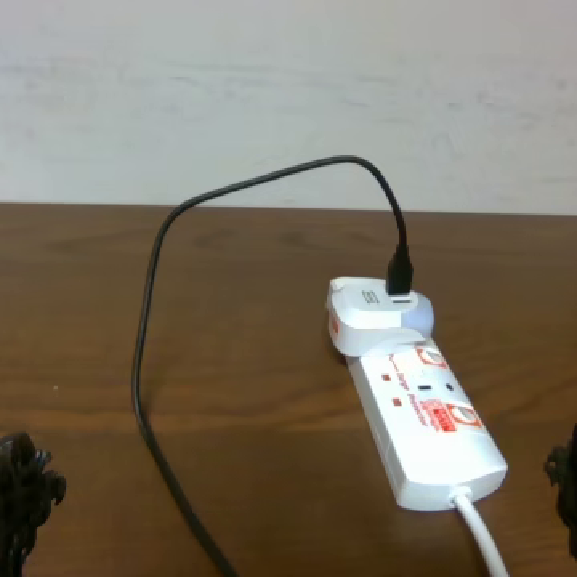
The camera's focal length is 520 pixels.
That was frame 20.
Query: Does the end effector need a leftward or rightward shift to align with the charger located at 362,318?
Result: right
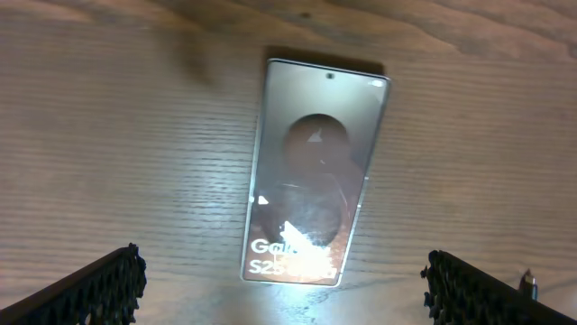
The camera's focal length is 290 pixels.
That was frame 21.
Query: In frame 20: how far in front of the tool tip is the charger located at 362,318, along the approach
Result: I'd say 24 cm.
